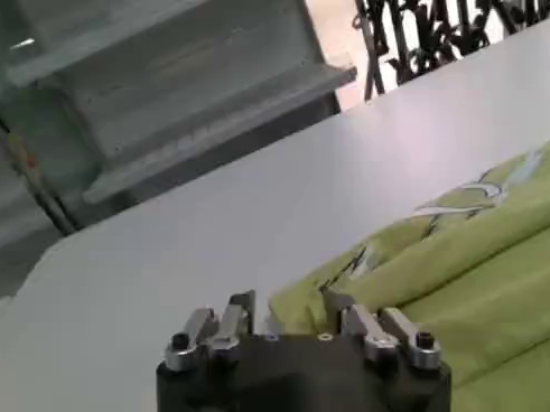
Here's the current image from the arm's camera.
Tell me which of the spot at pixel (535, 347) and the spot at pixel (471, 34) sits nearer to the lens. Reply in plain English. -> The spot at pixel (535, 347), it seems.
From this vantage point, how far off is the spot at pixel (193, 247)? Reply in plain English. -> 42.5 centimeters or so.
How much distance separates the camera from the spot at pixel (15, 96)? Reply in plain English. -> About 98.9 centimeters from the camera.
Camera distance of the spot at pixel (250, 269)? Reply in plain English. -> Estimated at 35.0 centimeters.
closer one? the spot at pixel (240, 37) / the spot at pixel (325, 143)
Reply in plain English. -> Pretty sure it's the spot at pixel (325, 143).
